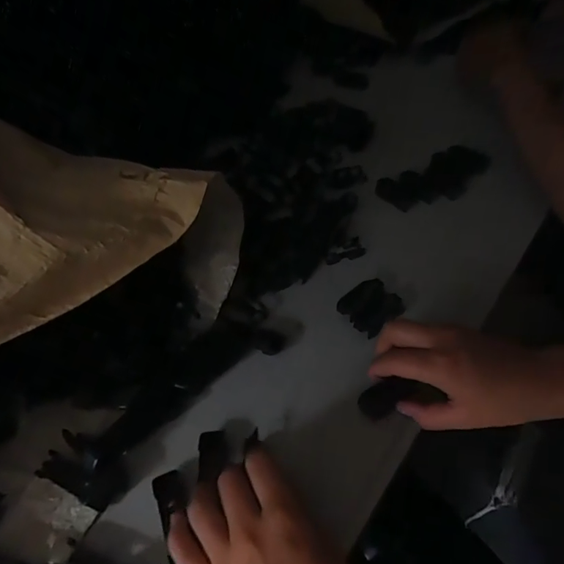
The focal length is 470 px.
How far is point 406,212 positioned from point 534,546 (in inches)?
13.46

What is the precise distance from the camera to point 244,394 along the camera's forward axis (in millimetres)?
393

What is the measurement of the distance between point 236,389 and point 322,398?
0.072 m

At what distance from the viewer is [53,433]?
0.395 metres

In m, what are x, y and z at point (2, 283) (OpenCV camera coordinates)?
(-0.164, 0.001, 0.288)

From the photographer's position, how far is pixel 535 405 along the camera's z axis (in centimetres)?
31.5

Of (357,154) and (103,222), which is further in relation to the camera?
(357,154)

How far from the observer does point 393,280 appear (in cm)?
44.6

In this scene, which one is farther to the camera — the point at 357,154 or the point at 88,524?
the point at 357,154

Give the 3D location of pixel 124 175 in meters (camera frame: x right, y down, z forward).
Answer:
(-0.113, -0.077, 0.350)

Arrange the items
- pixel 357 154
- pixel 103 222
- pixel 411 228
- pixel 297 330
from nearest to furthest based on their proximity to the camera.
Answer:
pixel 103 222 < pixel 297 330 < pixel 411 228 < pixel 357 154

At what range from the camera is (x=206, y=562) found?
10.64 inches

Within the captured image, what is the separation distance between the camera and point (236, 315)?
1.445 ft

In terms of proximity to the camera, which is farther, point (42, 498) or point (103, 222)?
point (42, 498)

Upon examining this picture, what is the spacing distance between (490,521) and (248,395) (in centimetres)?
26.1

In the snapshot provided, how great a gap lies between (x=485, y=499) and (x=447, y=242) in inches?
9.80

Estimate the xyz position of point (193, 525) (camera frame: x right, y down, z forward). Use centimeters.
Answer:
(-5.2, 14.3, 28.1)

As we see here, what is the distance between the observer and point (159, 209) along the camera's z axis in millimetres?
335

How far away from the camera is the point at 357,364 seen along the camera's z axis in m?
0.397

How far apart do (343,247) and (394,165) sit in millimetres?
127

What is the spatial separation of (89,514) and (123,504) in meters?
0.025

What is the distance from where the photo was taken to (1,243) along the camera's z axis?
0.288 meters

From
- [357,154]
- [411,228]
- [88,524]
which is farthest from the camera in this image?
[357,154]
